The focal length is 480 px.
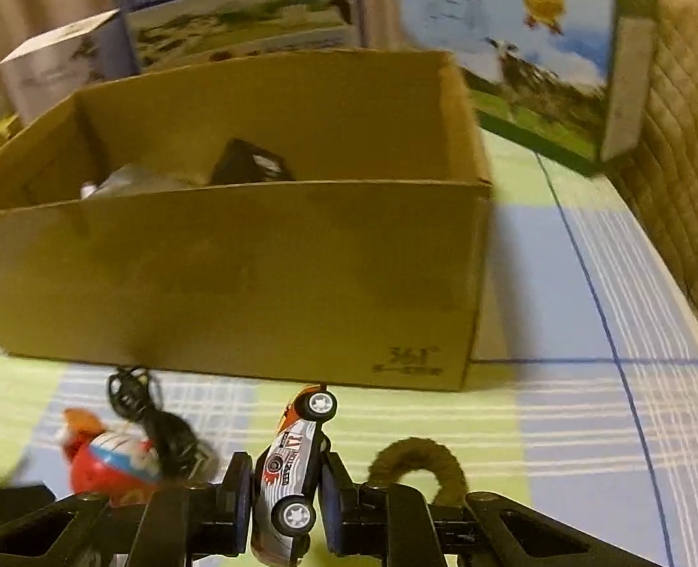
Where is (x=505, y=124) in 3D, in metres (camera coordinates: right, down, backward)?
(0.172, -0.175, -0.489)

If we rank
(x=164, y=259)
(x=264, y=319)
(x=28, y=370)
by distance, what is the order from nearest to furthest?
(x=164, y=259)
(x=264, y=319)
(x=28, y=370)

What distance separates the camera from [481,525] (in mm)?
75

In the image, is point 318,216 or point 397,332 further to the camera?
point 397,332

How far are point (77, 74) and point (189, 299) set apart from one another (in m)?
0.33

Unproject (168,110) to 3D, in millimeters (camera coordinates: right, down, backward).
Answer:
(-149, -154, -379)

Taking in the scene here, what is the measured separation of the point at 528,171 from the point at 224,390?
0.35 meters

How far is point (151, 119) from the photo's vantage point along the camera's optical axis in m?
0.39

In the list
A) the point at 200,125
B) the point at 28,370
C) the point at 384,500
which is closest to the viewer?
the point at 384,500

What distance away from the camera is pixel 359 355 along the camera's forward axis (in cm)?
24.7

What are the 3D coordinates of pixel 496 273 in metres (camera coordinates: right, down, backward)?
(0.105, -0.009, -0.334)

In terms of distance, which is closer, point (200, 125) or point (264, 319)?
point (264, 319)

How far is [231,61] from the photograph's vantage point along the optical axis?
1.144 ft

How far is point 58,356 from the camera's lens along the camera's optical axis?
0.946ft

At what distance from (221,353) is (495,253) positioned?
211 millimetres

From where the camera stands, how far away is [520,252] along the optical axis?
1.148ft

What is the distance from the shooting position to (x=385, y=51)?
0.33 m

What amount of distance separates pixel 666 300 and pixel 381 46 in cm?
119.3

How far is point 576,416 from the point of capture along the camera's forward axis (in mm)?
241

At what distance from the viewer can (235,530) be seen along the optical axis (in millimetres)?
82

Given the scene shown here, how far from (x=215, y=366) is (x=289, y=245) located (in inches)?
4.16

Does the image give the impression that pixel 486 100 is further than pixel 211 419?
Yes

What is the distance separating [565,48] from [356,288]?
0.34m
